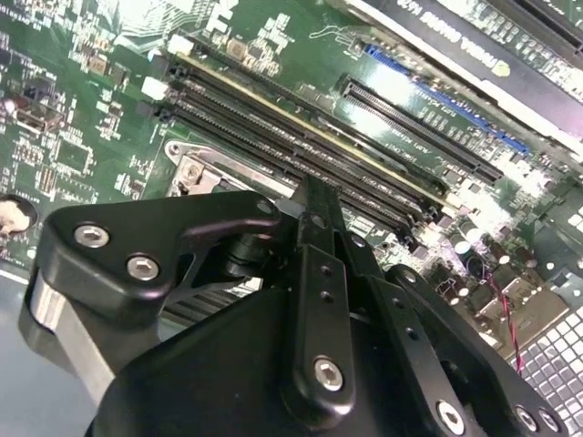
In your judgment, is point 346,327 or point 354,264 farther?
point 354,264

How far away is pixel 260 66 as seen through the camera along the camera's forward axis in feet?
0.537

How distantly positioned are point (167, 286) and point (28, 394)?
9.64 inches

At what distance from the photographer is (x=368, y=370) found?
0.079m

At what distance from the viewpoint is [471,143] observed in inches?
7.03

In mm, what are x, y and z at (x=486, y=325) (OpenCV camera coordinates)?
(116, 65, 210)

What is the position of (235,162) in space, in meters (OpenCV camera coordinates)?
(-0.028, -0.027, 0.185)

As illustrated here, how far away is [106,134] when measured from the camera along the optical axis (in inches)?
7.12

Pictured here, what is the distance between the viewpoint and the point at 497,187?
7.48 inches

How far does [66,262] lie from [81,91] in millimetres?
138

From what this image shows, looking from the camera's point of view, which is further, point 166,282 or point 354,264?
point 354,264

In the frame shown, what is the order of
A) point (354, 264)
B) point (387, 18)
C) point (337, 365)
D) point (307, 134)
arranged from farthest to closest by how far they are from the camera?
1. point (307, 134)
2. point (354, 264)
3. point (387, 18)
4. point (337, 365)

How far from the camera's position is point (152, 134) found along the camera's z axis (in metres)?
0.180

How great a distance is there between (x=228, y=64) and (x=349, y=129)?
0.209 ft

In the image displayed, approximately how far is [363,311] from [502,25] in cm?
13.9

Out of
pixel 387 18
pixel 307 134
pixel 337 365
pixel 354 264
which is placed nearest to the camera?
pixel 337 365

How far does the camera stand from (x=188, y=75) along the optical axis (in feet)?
0.525

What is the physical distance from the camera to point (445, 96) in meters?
0.167

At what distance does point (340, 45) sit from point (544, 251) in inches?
6.21

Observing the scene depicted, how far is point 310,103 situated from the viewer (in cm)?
17.1

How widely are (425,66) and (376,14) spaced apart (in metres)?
0.019

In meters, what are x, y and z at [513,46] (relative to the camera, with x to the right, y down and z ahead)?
(0.097, -0.074, 0.156)
